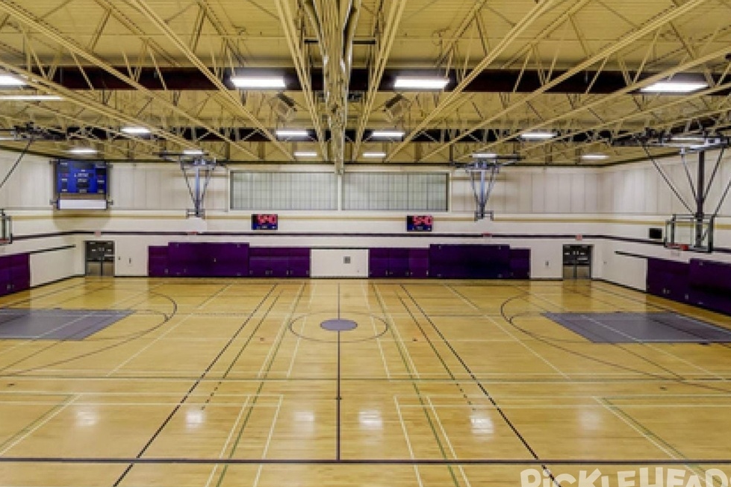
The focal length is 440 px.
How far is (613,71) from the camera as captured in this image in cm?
1022

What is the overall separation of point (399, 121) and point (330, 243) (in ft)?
30.4

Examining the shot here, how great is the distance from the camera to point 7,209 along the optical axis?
17347 millimetres

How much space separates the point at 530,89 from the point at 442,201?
44.6 feet

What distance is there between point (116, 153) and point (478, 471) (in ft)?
69.3

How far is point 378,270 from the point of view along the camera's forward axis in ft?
75.2

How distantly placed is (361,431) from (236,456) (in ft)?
6.32

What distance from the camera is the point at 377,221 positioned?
2284cm

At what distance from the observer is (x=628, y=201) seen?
2151cm

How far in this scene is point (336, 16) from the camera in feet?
14.4

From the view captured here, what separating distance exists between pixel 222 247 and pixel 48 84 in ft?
48.4

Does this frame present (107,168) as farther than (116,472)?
Yes

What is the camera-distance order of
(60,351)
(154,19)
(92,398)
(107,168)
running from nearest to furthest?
(154,19) < (92,398) < (60,351) < (107,168)

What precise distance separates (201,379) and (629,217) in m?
20.5

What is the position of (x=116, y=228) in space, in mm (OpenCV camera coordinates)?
(-12760, -767, 21760)

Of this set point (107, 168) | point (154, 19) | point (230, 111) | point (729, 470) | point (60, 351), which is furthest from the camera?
point (107, 168)

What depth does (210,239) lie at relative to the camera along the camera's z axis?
72.9ft

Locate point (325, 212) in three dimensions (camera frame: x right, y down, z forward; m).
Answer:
(-2.09, -1.60, 22.73)

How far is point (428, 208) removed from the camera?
23.2 meters

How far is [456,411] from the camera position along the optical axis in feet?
25.4

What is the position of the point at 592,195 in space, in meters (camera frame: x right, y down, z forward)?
(11.59, -2.51, 23.28)

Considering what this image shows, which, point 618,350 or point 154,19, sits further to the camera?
point 618,350

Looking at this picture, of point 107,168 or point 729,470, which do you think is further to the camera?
point 107,168
